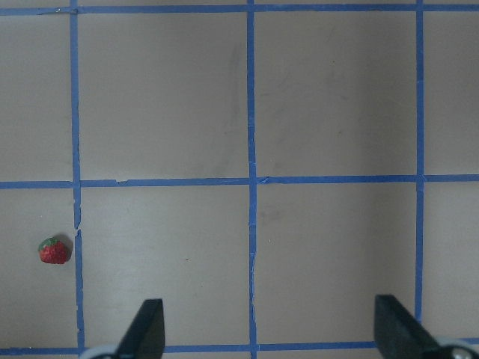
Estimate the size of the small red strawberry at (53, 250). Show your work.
True size ≈ 3.4 cm
Endpoints: (53, 238), (53, 263)
Size in pixels = 263 − 238 = 25 px
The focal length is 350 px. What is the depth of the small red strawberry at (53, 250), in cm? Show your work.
Depth = focal length × true size / size in pixels = 350 × 3.4 / 25 = 47.6 cm
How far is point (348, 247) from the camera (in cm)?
49.6
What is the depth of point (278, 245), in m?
0.49
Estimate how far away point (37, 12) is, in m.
0.47
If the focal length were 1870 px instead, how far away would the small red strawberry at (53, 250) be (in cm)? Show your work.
Depth = focal length × true size / size in pixels = 1870 × 3.4 / 25 = 254.3 cm
